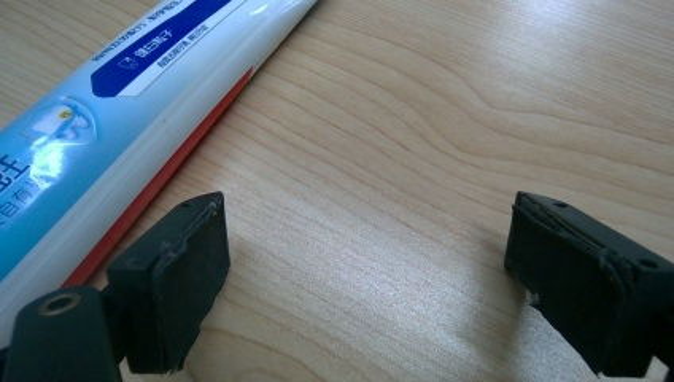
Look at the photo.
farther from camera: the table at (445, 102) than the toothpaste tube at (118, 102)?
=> yes
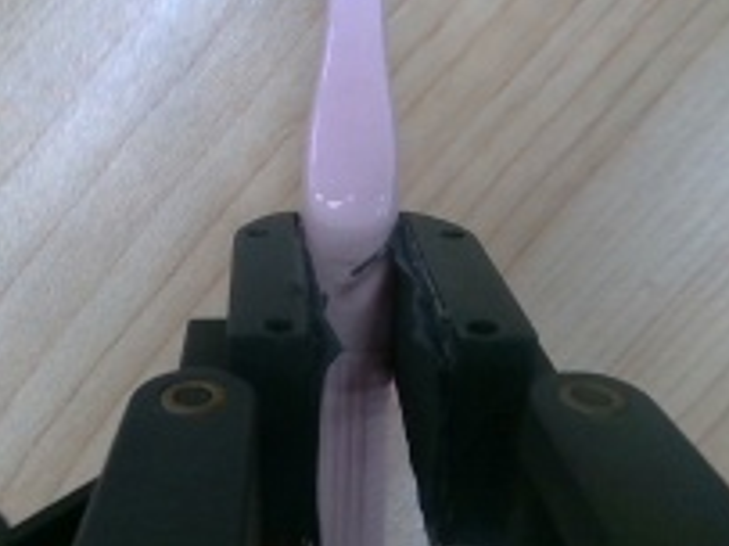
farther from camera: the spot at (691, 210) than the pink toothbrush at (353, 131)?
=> yes
